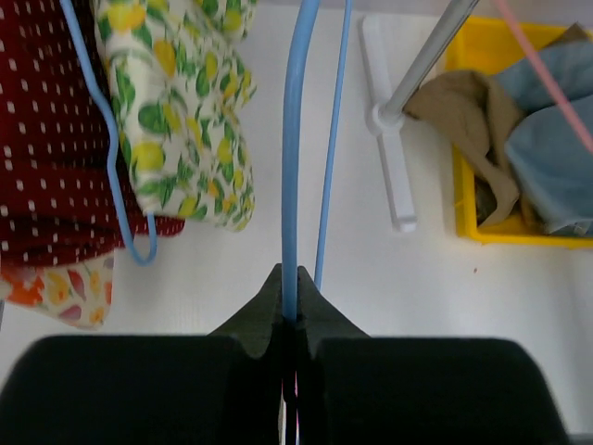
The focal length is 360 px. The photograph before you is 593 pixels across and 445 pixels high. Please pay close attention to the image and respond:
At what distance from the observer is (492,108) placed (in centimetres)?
50.7

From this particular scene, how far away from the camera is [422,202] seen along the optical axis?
1.879 ft

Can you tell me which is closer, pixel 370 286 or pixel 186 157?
pixel 186 157

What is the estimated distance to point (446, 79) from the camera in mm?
526

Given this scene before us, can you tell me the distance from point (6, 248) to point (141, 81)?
121 millimetres

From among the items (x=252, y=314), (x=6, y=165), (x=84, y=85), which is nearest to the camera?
(x=252, y=314)

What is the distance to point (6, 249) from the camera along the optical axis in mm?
201

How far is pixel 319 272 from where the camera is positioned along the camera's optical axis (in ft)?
1.744

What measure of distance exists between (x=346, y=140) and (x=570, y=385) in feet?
1.658

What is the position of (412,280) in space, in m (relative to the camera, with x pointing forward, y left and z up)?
(0.547, -0.174, -0.083)

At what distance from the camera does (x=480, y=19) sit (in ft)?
1.935

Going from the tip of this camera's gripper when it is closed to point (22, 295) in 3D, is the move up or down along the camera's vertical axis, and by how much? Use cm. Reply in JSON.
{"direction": "down", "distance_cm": 3.3}

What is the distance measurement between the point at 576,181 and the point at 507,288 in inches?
7.27

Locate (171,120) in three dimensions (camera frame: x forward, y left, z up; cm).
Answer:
(21.4, 7.5, 6.2)

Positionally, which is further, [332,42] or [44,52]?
[332,42]

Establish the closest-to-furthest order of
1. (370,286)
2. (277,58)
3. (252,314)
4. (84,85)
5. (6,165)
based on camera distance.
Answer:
(252,314) < (6,165) < (84,85) < (370,286) < (277,58)

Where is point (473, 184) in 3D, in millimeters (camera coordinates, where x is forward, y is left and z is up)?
(523, -256, 60)

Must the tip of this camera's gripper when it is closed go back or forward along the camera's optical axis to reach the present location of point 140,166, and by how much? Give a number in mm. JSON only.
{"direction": "forward", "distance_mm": 45}

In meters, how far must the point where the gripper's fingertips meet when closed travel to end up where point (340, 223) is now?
0.409

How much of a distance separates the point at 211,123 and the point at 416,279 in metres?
0.404

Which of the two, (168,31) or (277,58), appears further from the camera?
(277,58)

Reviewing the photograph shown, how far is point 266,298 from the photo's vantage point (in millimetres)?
105

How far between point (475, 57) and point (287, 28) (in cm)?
33.6

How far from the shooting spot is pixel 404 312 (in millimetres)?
536

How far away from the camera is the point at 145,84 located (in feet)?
0.675

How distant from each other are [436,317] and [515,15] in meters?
0.559

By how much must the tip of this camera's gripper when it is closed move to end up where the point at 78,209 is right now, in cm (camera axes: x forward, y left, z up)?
(7.5, 13.6, 2.9)
